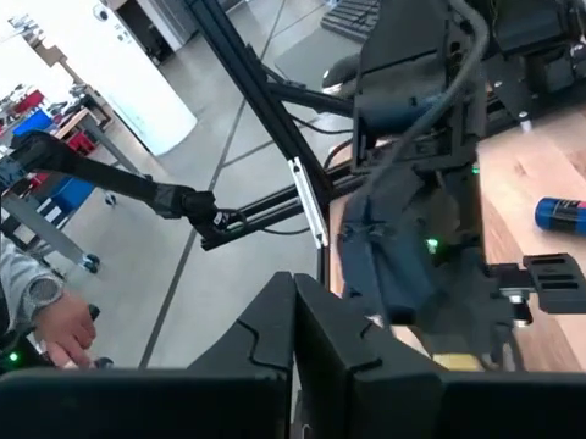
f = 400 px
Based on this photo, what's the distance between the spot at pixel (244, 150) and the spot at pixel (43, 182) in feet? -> distance from the spot at pixel (244, 150) to the spot at pixel (43, 182) is roughly 6.1 feet
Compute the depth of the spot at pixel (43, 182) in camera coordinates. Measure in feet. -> From the lens, the spot at pixel (43, 182) is about 11.1 feet away.
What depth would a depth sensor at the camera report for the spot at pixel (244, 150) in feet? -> The z-distance from the camera to the spot at pixel (244, 150) is 11.1 feet.
